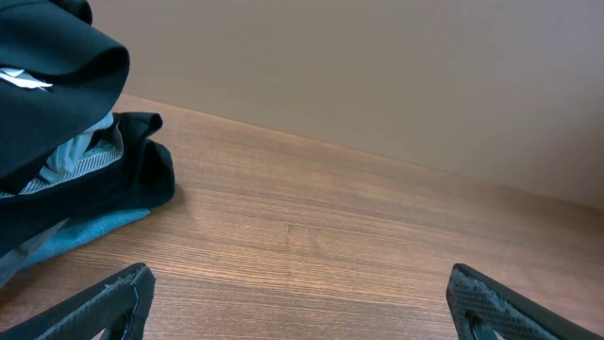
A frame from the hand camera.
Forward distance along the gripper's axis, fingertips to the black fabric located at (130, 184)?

18.8 centimeters forward.

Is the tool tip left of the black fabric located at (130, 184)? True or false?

false

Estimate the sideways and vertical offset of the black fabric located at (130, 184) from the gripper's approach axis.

16.6 centimeters left / 7.0 centimeters down.

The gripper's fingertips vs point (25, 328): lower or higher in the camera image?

Higher.

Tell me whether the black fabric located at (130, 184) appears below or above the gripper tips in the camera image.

Above.

